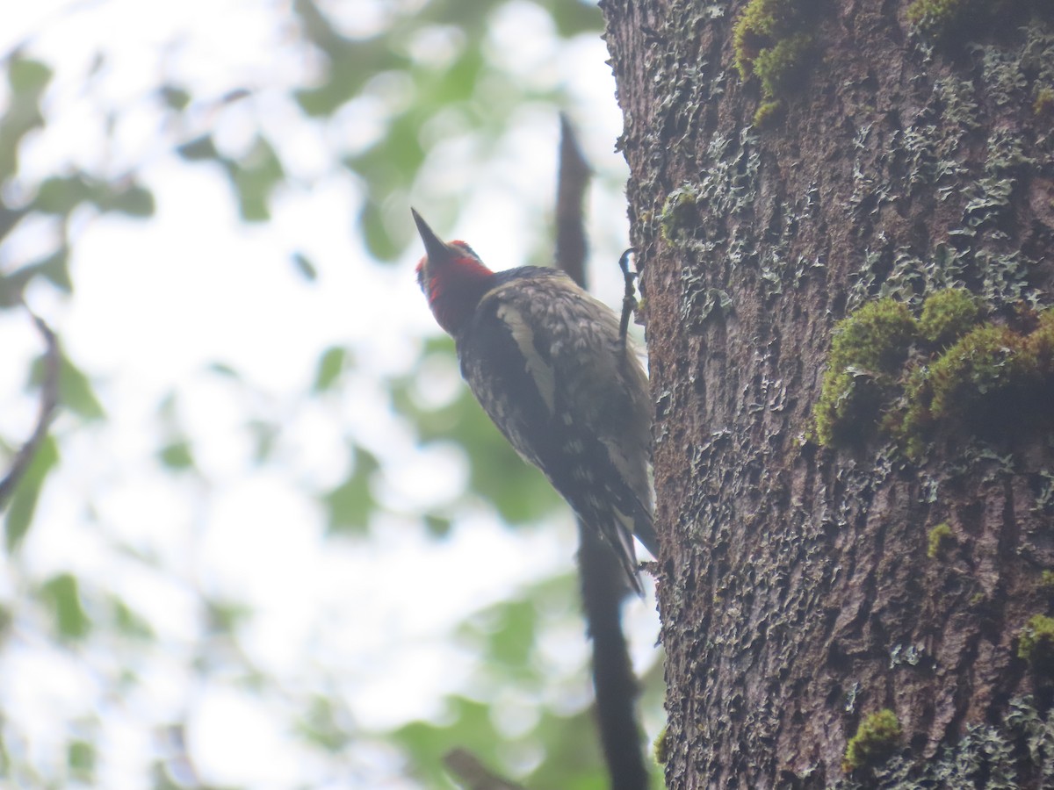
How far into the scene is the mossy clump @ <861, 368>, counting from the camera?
0.609 meters
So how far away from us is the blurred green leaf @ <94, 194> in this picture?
1.075 meters
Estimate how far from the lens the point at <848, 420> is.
0.608 meters
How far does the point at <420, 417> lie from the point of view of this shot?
1.319 meters
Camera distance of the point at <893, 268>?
0.618 meters
